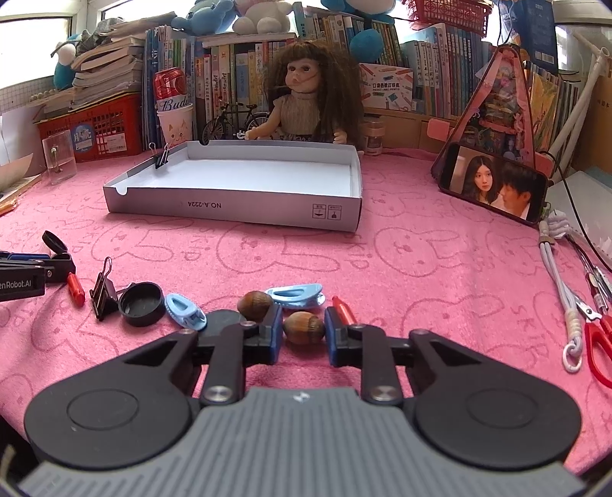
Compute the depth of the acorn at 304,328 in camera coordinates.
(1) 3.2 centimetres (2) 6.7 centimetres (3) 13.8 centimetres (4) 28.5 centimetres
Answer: 3
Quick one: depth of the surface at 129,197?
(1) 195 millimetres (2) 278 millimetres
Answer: 2
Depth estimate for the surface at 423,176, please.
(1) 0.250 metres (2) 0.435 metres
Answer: 2
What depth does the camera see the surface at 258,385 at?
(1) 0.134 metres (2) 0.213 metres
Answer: 1
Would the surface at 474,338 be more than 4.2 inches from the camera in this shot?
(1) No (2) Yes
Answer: 2
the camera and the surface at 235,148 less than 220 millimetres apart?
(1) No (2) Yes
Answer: 1
